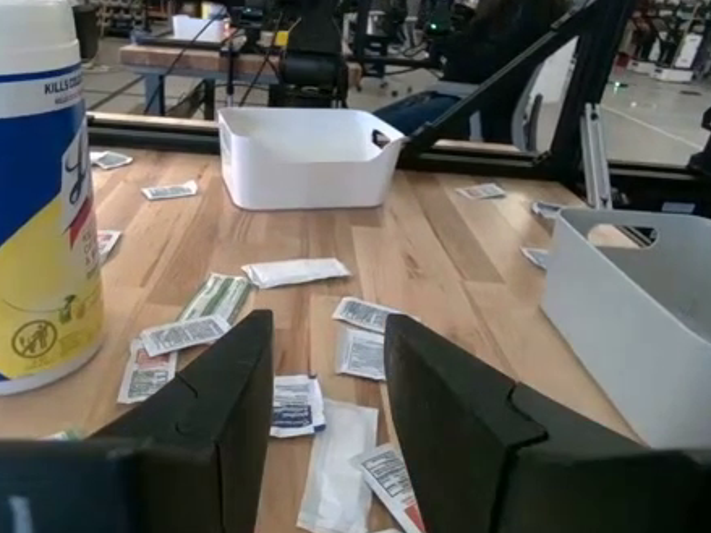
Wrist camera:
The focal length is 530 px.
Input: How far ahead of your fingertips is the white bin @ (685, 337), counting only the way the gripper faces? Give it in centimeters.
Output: ~14.2 cm.
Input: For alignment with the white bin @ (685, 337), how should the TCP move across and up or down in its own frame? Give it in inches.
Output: Right: 7.6 in; down: 3.1 in.
